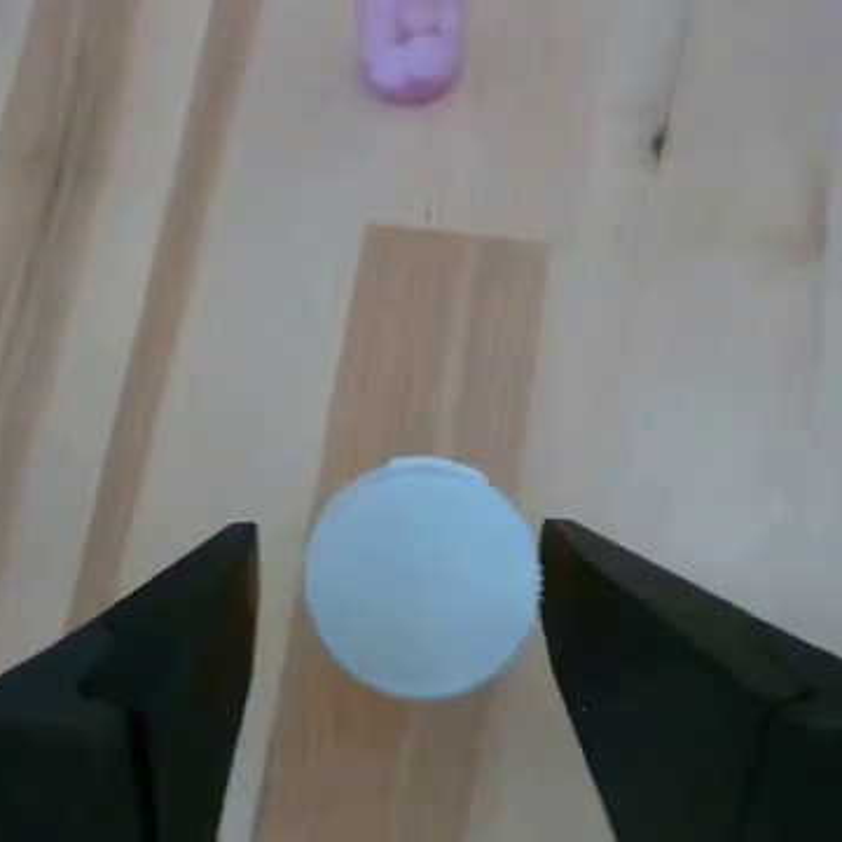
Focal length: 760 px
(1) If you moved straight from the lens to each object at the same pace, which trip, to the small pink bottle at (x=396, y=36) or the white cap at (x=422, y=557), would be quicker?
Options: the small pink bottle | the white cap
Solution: the white cap
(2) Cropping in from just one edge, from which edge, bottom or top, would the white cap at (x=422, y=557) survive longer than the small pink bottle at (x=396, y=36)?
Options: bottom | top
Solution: top
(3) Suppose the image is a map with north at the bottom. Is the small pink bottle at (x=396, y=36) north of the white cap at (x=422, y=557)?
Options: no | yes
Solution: no
